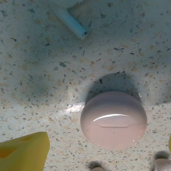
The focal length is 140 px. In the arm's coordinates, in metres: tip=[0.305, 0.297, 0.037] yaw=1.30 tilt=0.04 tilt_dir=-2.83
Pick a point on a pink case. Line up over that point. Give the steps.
Pink case: pixel (113, 119)
Where the gripper would land: (108, 132)
Gap right in the picture ≈ 0.004 m
Gap up in the picture ≈ 0.012 m
Picture right, in the arm's axes = (cos(yaw), sin(yaw)) = (cos(1.30), sin(1.30)) = (0.267, 0.964)
Picture up, in the arm's axes = (-sin(yaw), cos(yaw)) = (-0.964, 0.267)
Move = gap right × picture right + gap up × picture up = 0.004 × (0.267, 0.964) + 0.012 × (-0.964, 0.267) = (-0.011, 0.007) m
New position = tip + move = (0.305, 0.297) + (-0.011, 0.007) = (0.294, 0.304) m
Distance to move = √((-0.011)² + 0.007²) = 0.013 m
Lined up before moving (within 0.02 m)? 0.013 < 0.02, so yes
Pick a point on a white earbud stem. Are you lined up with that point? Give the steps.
White earbud stem: pixel (71, 23)
Where the gripper would land: (108, 132)
Gap right in the picture ≈ -0.021 m
Gap up in the picture ≈ 0.071 m
Picture right, in the arm's axes = (cos(yaw), sin(yaw)) = (cos(1.30), sin(1.30)) = (0.267, 0.964)
Picture up, in the arm's axes = (-sin(yaw), cos(yaw)) = (-0.964, 0.267)
Move = gap right × picture right + gap up × picture up = -0.021 × (0.267, 0.964) + 0.071 × (-0.964, 0.267) = (-0.074, -0.001) m
New position = tip + move = (0.305, 0.297) + (-0.074, -0.001) = (0.231, 0.296) m
Distance to move = √((-0.074)² + (-0.001)²) = 0.074 m
Lined up (within 0.02 m)? 0.074 ≥ 0.02, so no
